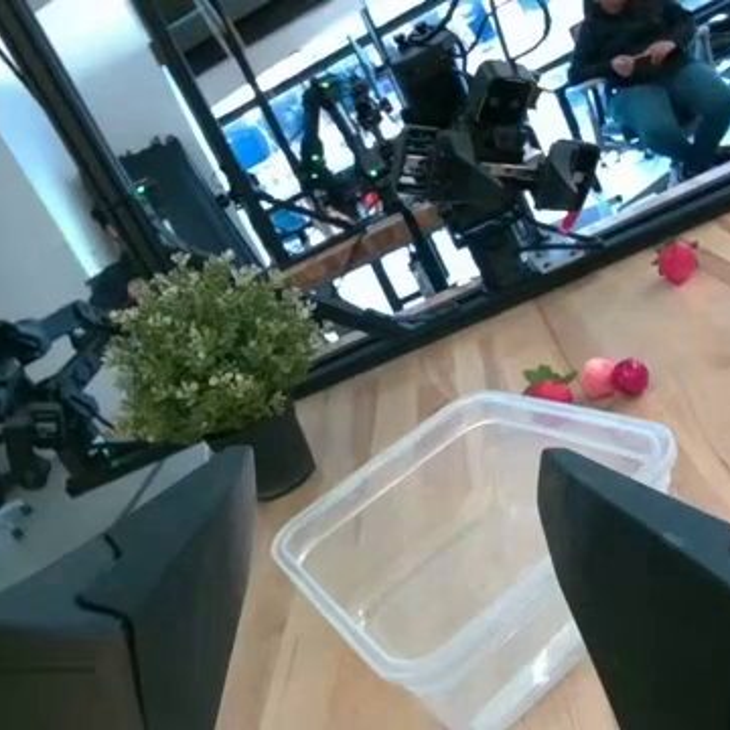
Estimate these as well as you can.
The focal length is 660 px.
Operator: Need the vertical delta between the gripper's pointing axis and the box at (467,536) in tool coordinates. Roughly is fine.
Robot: down by 7 in
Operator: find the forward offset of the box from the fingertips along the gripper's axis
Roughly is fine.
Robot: 10 in
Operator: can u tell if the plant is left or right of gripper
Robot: left
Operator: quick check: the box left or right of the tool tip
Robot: right
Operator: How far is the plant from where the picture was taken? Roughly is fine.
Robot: 20 in
